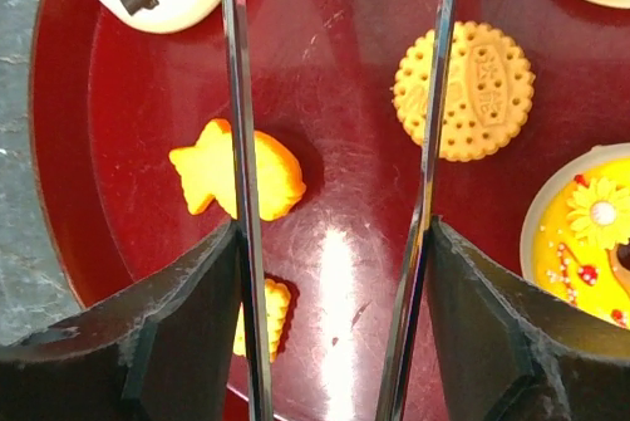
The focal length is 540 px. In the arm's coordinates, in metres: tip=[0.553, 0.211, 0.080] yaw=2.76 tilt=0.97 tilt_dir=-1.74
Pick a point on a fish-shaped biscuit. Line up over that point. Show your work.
Fish-shaped biscuit: pixel (279, 177)
Where the gripper would land: (382, 224)
Error right in the picture ≈ -0.034 m
Error up in the picture ≈ 0.018 m
Picture right, in the arm's axes = (cos(yaw), sin(yaw)) = (cos(2.76), sin(2.76)) = (-0.928, 0.372)
Picture up, in the arm's axes = (-sin(yaw), cos(yaw)) = (-0.372, -0.928)
Move = error right × picture right + error up × picture up = -0.034 × (-0.928, 0.372) + 0.018 × (-0.372, -0.928) = (0.025, -0.029) m
New position = tip + move = (0.553, 0.211) + (0.025, -0.029) = (0.578, 0.182) m
Distance to move = √(0.025² + (-0.029)²) = 0.038 m
Lined up before the move (within 0.02 m)? 0.038 ≥ 0.02, so no
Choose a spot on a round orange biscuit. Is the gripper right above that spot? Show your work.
Round orange biscuit: pixel (464, 92)
Where the gripper would land: (382, 224)
Error right in the picture ≈ 0.032 m
Error up in the picture ≈ 0.045 m
Picture right, in the arm's axes = (cos(yaw), sin(yaw)) = (cos(2.76), sin(2.76)) = (-0.928, 0.372)
Picture up, in the arm's axes = (-sin(yaw), cos(yaw)) = (-0.372, -0.928)
Move = error right × picture right + error up × picture up = 0.032 × (-0.928, 0.372) + 0.045 × (-0.372, -0.928) = (-0.046, -0.030) m
New position = tip + move = (0.553, 0.211) + (-0.046, -0.030) = (0.507, 0.181) m
Distance to move = √((-0.046)² + (-0.030)²) = 0.055 m
Lined up (within 0.02 m)? 0.055 ≥ 0.02, so no
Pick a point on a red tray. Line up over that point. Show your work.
Red tray: pixel (628, 83)
Where the gripper would land: (382, 224)
Error right in the picture ≈ 0.086 m
Error up in the picture ≈ 0.049 m
Picture right, in the arm's axes = (cos(yaw), sin(yaw)) = (cos(2.76), sin(2.76)) = (-0.928, 0.372)
Picture up, in the arm's axes = (-sin(yaw), cos(yaw)) = (-0.372, -0.928)
Move = error right × picture right + error up × picture up = 0.086 × (-0.928, 0.372) + 0.049 × (-0.372, -0.928) = (-0.098, -0.013) m
New position = tip + move = (0.553, 0.211) + (-0.098, -0.013) = (0.455, 0.198) m
Distance to move = √((-0.098)² + (-0.013)²) = 0.099 m
Lined up before the move (within 0.02 m)? 0.099 ≥ 0.02, so no
